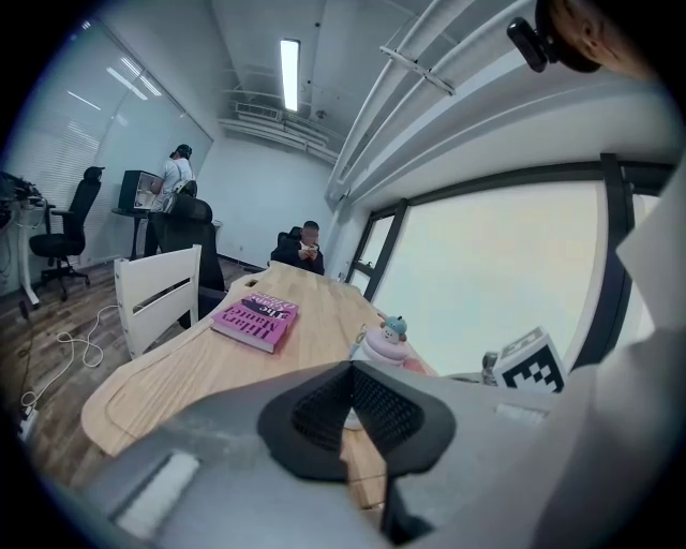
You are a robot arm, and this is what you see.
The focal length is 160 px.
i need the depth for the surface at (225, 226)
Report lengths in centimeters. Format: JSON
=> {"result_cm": 284.7}
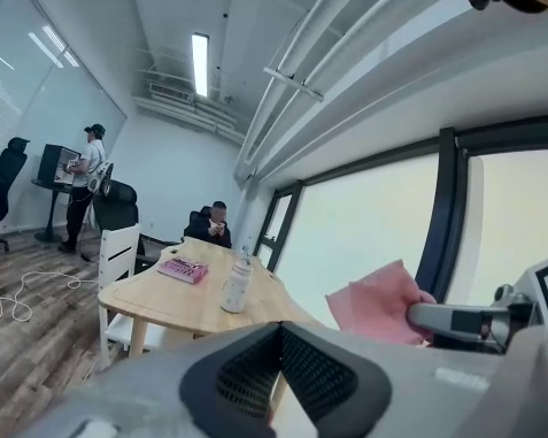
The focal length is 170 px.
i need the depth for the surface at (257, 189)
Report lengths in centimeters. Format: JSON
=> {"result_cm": 301.0}
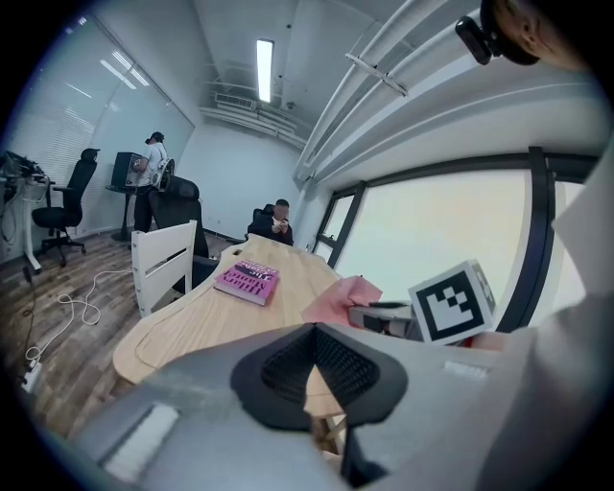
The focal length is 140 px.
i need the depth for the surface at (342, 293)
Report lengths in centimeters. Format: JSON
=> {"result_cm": 23.9}
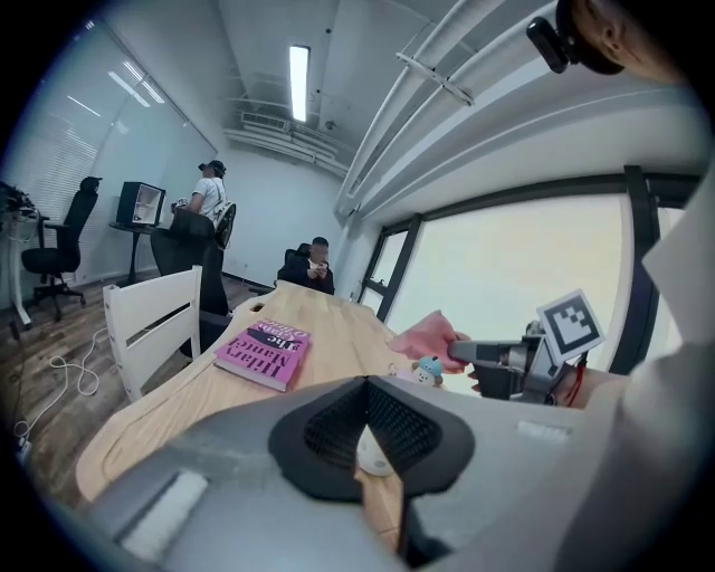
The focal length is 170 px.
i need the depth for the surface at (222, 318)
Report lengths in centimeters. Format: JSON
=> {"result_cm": 52.8}
